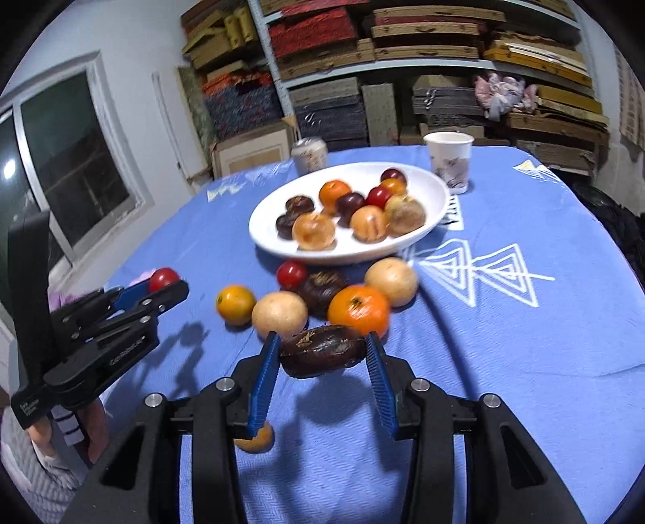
The point at (239, 403) has a depth from the camera of 6.8 cm.
Looking through the camera, the point at (133, 229) is about 106.9 cm away.
A straight line from the point at (133, 229) to the point at (412, 230) would be 144.1 cm long.
Comparing the point at (403, 86) with the dark brown wrinkled fruit near (323, 352), the nearer to the camera is the dark brown wrinkled fruit near (323, 352).
The depth at the point at (412, 230) is 23.8 cm.
In this image, the depth of the point at (372, 396) is roughly 14.6 cm.
The depth of the point at (227, 129) is 140.5 cm.
